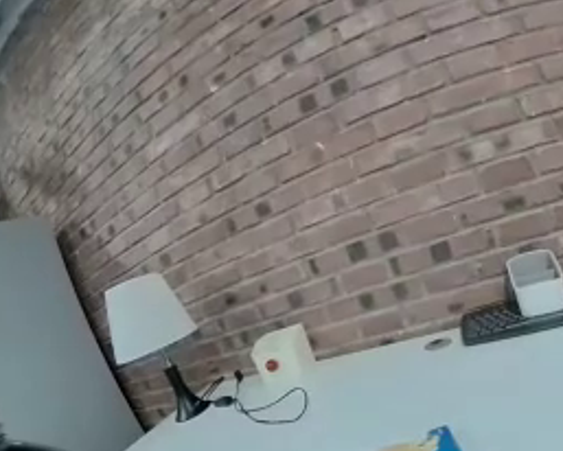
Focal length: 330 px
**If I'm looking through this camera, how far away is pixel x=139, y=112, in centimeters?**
101cm.

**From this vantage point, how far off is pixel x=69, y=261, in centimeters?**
125cm.

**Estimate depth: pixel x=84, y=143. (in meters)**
1.14m.

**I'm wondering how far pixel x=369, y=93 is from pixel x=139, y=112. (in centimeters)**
67cm.

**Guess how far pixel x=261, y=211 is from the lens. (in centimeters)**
84cm.

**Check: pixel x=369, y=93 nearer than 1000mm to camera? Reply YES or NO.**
YES.

